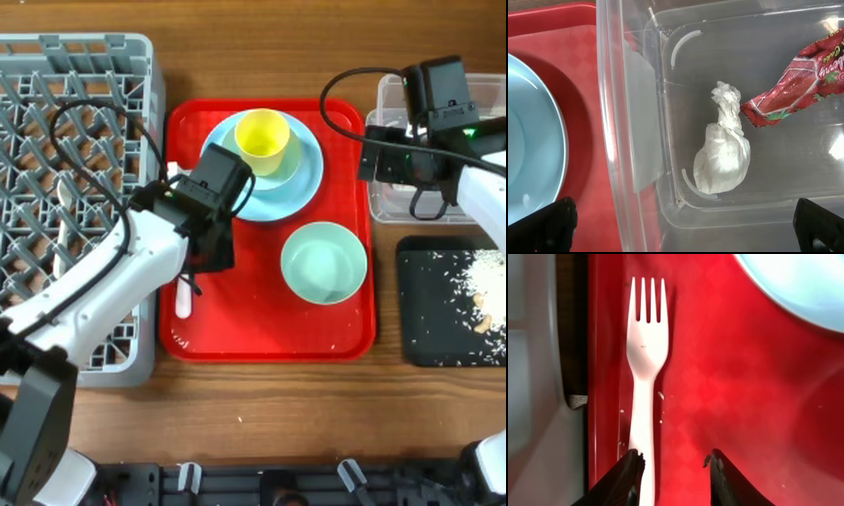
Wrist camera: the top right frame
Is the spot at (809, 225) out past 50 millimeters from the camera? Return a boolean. True
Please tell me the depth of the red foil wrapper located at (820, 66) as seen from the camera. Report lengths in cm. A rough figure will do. I'd say 18 centimeters.
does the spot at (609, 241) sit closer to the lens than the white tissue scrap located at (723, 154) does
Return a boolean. False
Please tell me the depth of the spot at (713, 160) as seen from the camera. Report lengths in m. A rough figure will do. Roughly 0.16 meters.
